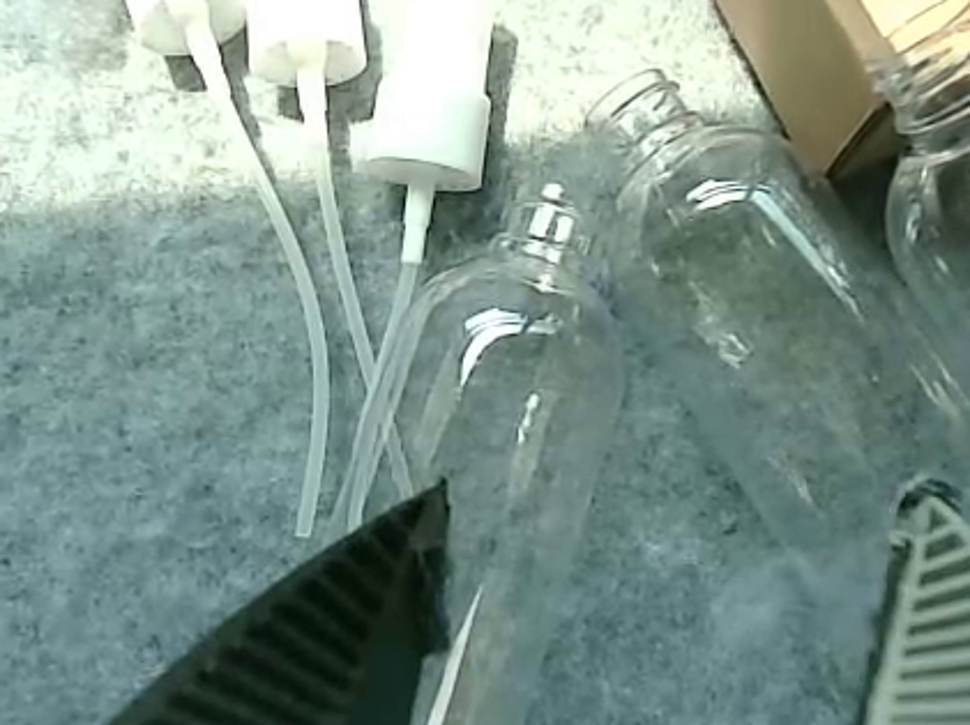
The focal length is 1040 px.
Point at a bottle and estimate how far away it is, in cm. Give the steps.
Position in the image: (754, 293)
Edges: (704, 427), (906, 307)
Size in the image = sqrt((906 - 704)^2 + (427 - 307)^2) = 235 px
Actual size: about 4.3 cm
Distance = focal length * actual size / size in the image = 1040 * 4.3 / 235 = 19.0 cm
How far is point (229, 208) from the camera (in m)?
0.215
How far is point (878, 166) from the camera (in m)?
0.199
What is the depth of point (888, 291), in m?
0.195
